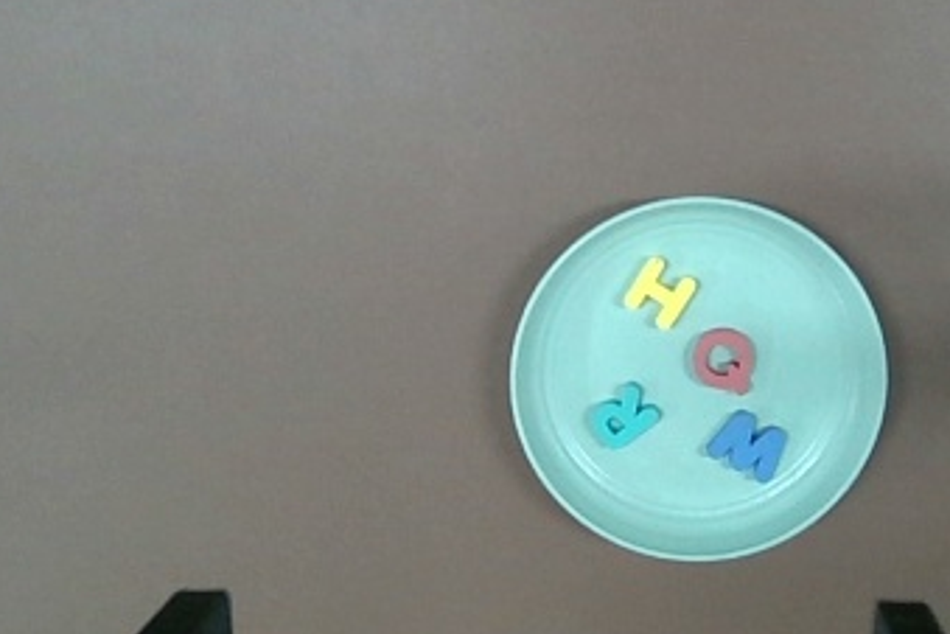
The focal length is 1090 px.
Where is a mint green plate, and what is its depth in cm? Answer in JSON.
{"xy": [634, 472], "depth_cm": 60.4}
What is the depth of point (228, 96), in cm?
57.7
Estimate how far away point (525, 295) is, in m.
0.594
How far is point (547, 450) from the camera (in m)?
0.591
